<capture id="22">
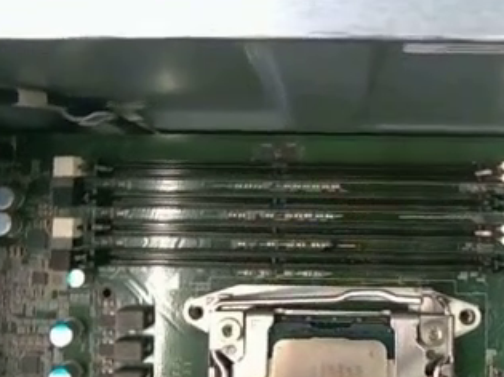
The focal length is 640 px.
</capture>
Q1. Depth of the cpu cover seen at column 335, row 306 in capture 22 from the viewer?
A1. It's 8.6 in away.

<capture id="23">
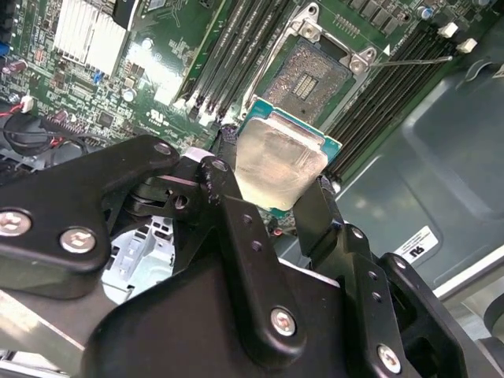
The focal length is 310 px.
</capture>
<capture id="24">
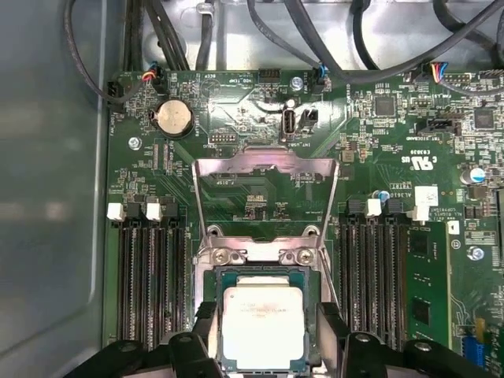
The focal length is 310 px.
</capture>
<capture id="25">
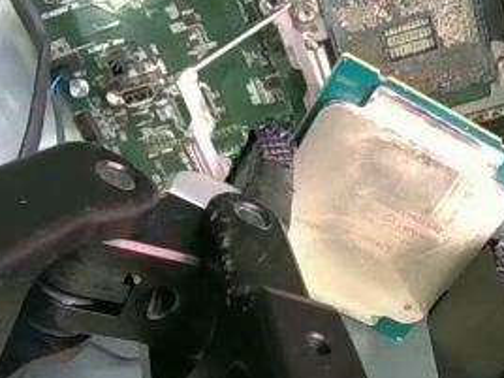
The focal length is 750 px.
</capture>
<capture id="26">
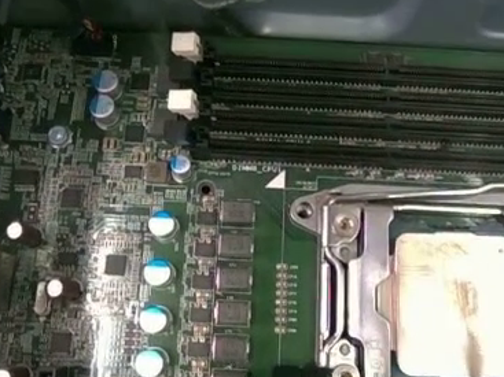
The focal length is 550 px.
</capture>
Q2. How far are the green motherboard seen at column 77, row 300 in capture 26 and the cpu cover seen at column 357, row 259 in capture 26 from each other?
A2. I get 3.4 in.

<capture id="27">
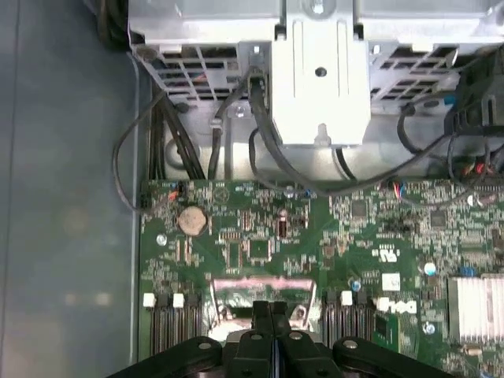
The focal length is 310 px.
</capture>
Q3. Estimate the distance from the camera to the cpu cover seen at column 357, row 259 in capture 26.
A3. About 6.6 in.

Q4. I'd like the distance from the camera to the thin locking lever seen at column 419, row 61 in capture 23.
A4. Maybe 9.2 in.

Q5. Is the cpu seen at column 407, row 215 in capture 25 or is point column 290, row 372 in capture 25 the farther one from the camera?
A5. the cpu seen at column 407, row 215 in capture 25

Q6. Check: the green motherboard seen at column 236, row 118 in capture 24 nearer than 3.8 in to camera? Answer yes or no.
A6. no

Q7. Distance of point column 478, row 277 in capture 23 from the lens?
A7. Approximately 6.3 in.

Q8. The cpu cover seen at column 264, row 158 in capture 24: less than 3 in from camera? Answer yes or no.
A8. no

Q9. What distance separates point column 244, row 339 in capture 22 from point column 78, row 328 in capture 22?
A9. I'd say 2.3 in.

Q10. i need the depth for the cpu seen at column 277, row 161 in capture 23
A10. It's roughly 5.7 in from the lens.

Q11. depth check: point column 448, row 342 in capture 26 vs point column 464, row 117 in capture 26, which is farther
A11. Point column 464, row 117 in capture 26.

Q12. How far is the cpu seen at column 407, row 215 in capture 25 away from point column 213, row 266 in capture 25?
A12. 2.1 in or so.

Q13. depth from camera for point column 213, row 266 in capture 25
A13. It's 4.1 in away.

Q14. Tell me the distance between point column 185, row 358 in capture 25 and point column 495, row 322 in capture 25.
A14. Estimated: 2.3 in.

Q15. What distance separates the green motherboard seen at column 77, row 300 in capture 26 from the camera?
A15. The depth is 6.6 in.

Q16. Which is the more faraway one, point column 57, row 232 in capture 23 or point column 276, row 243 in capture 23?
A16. The farther one is point column 276, row 243 in capture 23.

